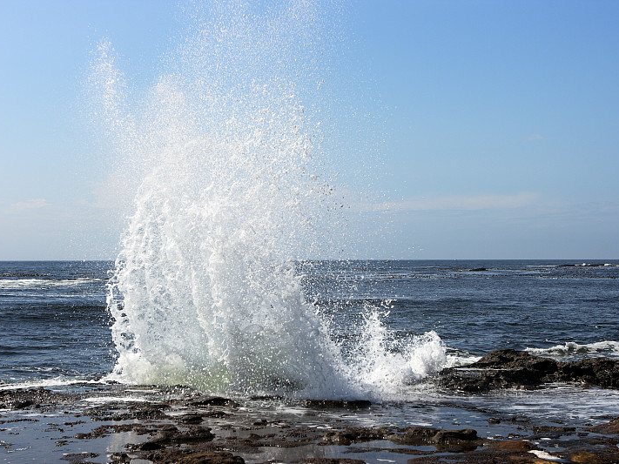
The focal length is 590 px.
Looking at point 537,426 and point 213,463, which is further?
point 537,426

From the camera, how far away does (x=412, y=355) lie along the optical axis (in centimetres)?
1462

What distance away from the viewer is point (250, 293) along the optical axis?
11907 mm

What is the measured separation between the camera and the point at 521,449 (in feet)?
24.4

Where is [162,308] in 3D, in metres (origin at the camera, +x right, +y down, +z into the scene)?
(-3.26, 1.70, 13.08)

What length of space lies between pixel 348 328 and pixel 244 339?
40.7ft

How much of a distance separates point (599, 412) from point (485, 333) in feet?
43.3

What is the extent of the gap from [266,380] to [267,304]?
1496 millimetres

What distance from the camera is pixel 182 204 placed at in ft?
41.9

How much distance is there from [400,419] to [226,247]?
16.1ft

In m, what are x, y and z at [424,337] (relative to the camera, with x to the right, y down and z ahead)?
(3.32, 3.05, 17.23)

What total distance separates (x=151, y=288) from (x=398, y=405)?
6.00 metres

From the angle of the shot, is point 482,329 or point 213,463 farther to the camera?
point 482,329

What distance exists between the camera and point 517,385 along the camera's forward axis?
12.6 metres

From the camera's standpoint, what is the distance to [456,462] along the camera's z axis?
691 centimetres

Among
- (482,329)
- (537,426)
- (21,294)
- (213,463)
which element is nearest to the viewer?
(213,463)

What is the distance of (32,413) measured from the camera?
379 inches

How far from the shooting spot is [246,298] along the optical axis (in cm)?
1187

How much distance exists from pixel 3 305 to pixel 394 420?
3272 centimetres

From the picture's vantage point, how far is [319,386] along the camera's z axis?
11287 mm

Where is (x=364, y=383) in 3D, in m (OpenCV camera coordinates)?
(1.10, 3.03, 11.90)

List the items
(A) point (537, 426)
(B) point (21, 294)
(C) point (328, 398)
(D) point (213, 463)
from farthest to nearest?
(B) point (21, 294)
(C) point (328, 398)
(A) point (537, 426)
(D) point (213, 463)
